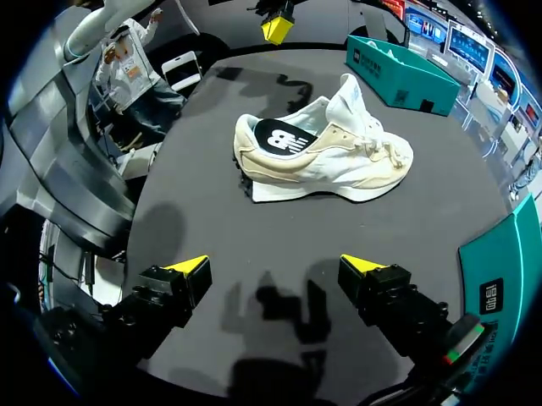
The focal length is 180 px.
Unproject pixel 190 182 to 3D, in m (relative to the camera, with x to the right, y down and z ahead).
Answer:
(-0.156, -0.025, 0.314)

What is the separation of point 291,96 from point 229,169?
278 mm

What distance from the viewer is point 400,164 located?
0.714 feet

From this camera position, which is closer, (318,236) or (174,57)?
(318,236)

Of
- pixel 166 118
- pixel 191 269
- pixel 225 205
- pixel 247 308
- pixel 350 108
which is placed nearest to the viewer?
pixel 191 269

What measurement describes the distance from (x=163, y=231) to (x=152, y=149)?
722mm

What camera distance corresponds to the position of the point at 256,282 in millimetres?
214

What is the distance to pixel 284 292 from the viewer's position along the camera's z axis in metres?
0.203

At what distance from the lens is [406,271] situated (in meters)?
0.064

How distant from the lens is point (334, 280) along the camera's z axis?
0.664 ft

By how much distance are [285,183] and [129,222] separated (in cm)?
65.0

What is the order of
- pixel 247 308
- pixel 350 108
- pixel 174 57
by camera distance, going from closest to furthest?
1. pixel 350 108
2. pixel 247 308
3. pixel 174 57

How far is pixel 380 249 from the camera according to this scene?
21.1 cm

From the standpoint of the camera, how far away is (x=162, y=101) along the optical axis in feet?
3.208

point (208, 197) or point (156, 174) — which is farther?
point (156, 174)

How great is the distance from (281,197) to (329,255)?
10.7cm

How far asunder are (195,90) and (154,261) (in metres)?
0.611

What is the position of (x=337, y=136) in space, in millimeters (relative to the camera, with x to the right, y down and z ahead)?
(73, -67, 186)

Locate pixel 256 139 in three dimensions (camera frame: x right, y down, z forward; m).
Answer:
(-0.019, -0.064, 0.201)

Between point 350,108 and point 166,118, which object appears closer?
point 350,108

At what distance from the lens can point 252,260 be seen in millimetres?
229

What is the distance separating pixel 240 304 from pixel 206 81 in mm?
750

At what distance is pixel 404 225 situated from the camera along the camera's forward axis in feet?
0.727
